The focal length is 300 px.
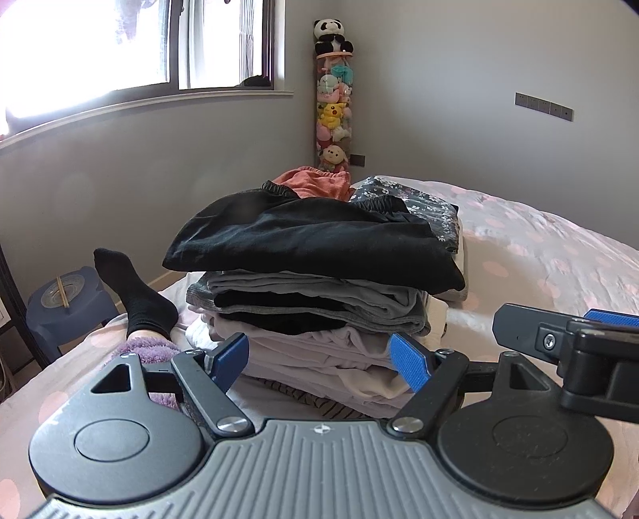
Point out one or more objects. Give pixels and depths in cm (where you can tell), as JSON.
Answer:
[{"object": "black sock", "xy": [133, 291], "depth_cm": 34.7}, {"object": "window", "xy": [132, 48]}, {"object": "bed", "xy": [538, 255], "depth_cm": 68.4}]

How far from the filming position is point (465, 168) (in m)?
1.758

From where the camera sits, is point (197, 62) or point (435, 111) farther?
point (435, 111)

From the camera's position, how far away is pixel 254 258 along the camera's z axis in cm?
19.6

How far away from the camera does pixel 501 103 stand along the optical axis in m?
1.442

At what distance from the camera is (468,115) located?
62.96 inches

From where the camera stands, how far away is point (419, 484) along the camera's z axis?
1.67 inches

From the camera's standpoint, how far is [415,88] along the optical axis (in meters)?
1.692

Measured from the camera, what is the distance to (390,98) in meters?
1.816

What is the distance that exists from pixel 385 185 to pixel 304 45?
168.8cm

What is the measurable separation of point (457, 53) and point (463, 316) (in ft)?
6.151

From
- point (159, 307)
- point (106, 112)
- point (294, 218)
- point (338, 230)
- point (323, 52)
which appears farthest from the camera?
point (323, 52)

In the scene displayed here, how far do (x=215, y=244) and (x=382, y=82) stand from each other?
2.104 metres

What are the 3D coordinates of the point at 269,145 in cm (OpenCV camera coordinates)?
(-31.8, -75.3, 172.7)

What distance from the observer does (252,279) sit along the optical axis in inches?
8.14

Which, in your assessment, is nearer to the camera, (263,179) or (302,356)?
(302,356)

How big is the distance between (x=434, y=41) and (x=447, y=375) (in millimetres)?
2184

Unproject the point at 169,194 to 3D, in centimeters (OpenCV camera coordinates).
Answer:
(-70.5, -33.6, 123.6)
